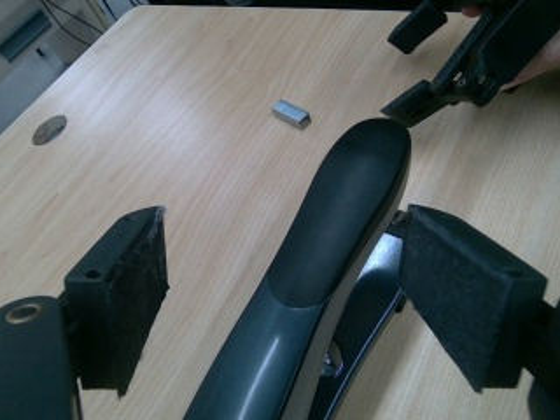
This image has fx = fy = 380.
Operator: Find the real distance, not the image one, between the spot at pixel (259, 128) and the spot at pixel (492, 46). No need to be exact.
Robot: 18 centimetres
Operator: Could you tell me how far apart the spot at pixel (245, 126) and the spot at pixel (79, 168) really are? No need to be exact.
Robot: 18 centimetres
Operator: Based on this photo, what's the distance between the spot at pixel (277, 42) and the spot at pixel (389, 205)? No need to be exact.
Robot: 31 centimetres
Operator: depth check: the spot at pixel (389, 205) vs the spot at pixel (492, 46), which is farther
Robot: the spot at pixel (492, 46)
Operator: the depth at the spot at pixel (20, 67)? No need to be exact.
Robot: 197 centimetres
Operator: Is the spot at pixel (245, 126) or the spot at pixel (277, 42) the nearer one?
Robot: the spot at pixel (245, 126)
Operator: Distance of the spot at pixel (79, 168) from the lens? No need to be exact.
Robot: 38 centimetres
